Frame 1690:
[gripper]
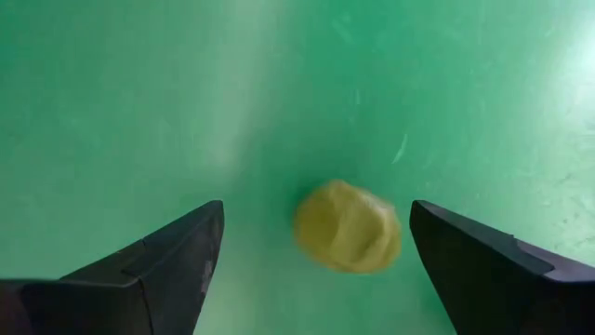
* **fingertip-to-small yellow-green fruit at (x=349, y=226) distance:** 40 mm.
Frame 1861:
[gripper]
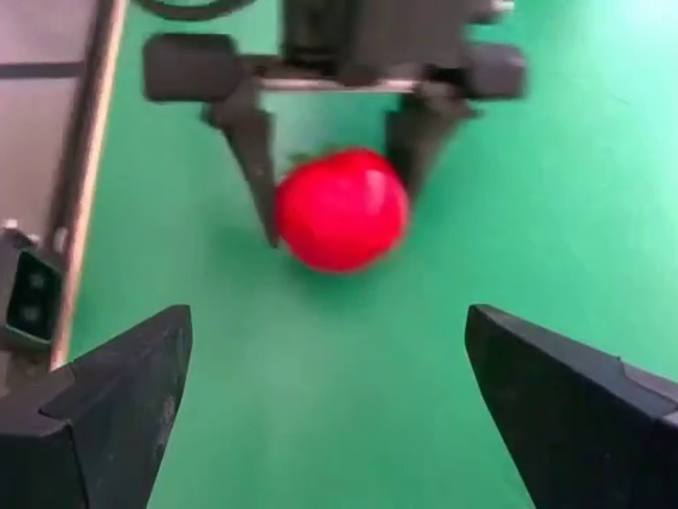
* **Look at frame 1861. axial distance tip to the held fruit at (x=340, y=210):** 116 mm.
